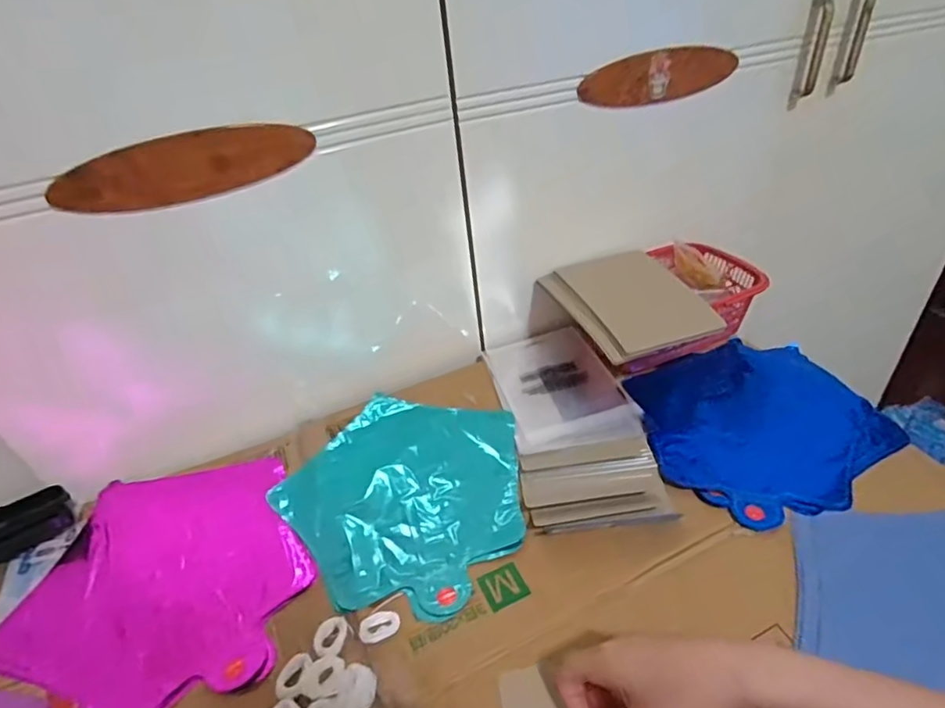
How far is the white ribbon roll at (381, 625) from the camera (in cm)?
42.1
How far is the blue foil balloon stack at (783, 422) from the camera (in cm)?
58.2
